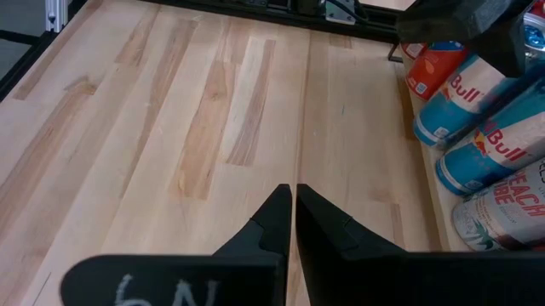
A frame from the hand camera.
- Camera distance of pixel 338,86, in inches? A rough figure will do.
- Somewhere near 16 in.
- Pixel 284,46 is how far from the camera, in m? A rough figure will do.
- About 0.45 m.
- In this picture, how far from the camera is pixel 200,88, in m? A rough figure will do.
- Estimated at 0.38 m.
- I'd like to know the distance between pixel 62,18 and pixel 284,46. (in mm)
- 344 mm
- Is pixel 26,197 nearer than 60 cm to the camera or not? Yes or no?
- Yes
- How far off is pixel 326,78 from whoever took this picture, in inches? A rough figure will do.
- The depth is 17 in.
